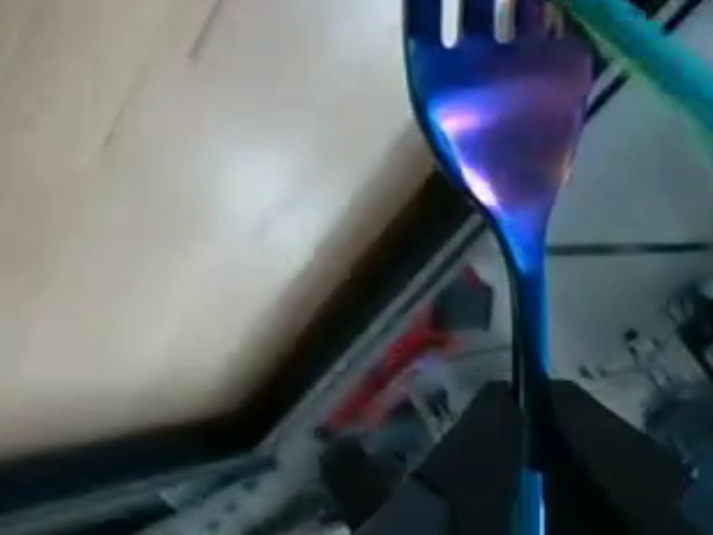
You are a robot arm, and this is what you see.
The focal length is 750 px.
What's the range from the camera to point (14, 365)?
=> Point (14, 365) sits about 0.222 m away.
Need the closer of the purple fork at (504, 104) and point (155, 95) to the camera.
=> The purple fork at (504, 104) is closest.
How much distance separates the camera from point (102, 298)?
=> Approximately 0.213 m.
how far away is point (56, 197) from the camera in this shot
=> Its depth is about 0.174 m.
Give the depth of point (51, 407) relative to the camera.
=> 0.251 m.
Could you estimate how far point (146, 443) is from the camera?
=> That's 0.312 m.
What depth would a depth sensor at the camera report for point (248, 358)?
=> Approximately 0.287 m.
